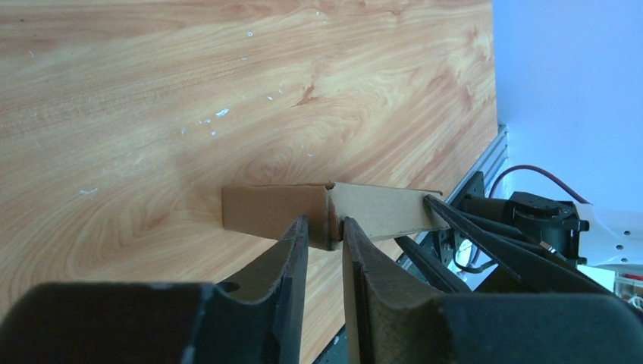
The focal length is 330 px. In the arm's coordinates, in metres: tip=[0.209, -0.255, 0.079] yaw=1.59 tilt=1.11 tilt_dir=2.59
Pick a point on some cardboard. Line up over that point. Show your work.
Cardboard: pixel (261, 208)
Where the gripper would land: (324, 223)
Error right in the image ≈ -0.007 m
Error up in the image ≈ 0.004 m
Image right, in the arm's axes = (cos(yaw), sin(yaw)) = (cos(1.59), sin(1.59)) = (-0.019, 1.000)
Image up, in the arm's axes = (-sin(yaw), cos(yaw)) = (-1.000, -0.019)
Move = error right × image right + error up × image up = -0.007 × (-0.019, 1.000) + 0.004 × (-1.000, -0.019) = (-0.004, -0.007) m
Target = tip + move = (0.209, -0.255) + (-0.004, -0.007) = (0.205, -0.262) m
Distance to move = √((-0.004)² + (-0.007)²) = 0.008 m
Lined up already (within 0.02 m)? 0.008 < 0.02, so yes
